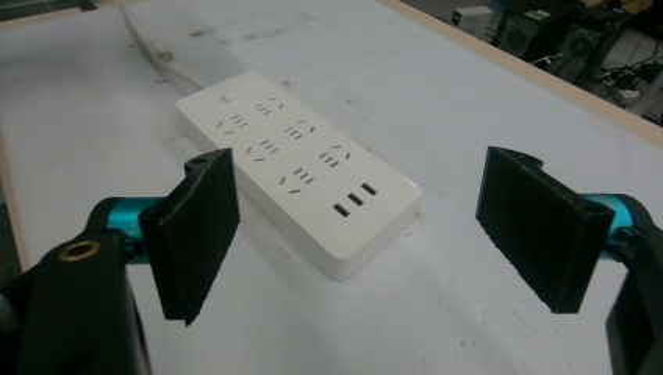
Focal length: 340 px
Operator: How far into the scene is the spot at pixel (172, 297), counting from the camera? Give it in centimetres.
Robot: About 7.7 centimetres.
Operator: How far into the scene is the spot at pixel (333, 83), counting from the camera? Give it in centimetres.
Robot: About 37.9 centimetres.
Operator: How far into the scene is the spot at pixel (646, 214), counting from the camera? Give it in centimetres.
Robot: About 8.2 centimetres.
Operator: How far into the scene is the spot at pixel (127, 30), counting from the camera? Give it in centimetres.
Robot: About 44.0 centimetres.
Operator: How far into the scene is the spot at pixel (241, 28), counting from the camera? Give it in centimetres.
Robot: About 45.8 centimetres.
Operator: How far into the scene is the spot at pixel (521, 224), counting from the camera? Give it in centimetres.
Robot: About 9.3 centimetres.
